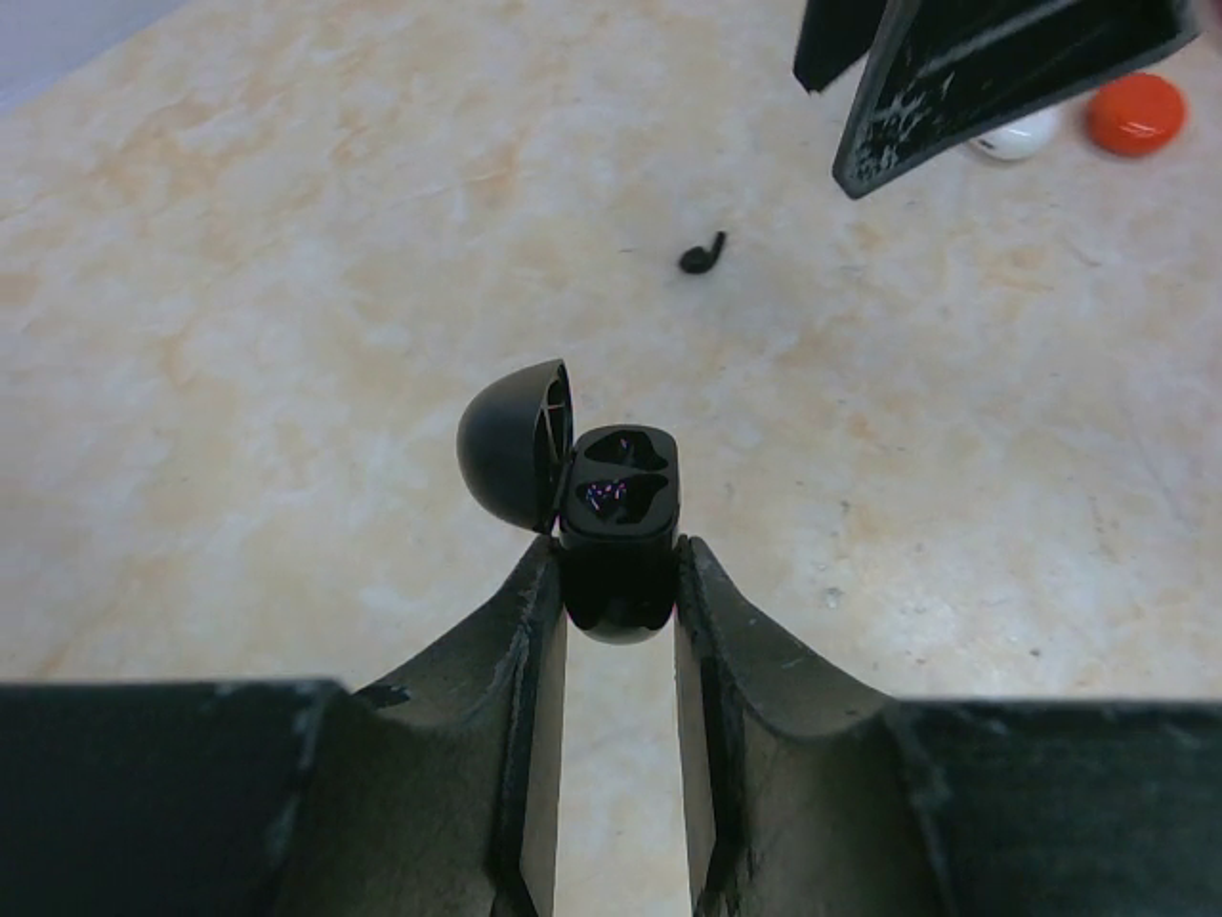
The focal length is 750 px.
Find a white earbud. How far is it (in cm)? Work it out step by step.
Position in the image: (1016, 142)
Opposite edges: (986, 153), (1059, 123)
Size in the image = √((1059 − 986)² + (153 − 123)²) = 79 px
Actual size ≈ 4.1 cm
Depth = focal length × actual size / size in the image = 750 × 4.1 / 79 = 38.9 cm
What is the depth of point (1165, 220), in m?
0.397
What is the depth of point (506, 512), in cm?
12.6
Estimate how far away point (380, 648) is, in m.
0.330
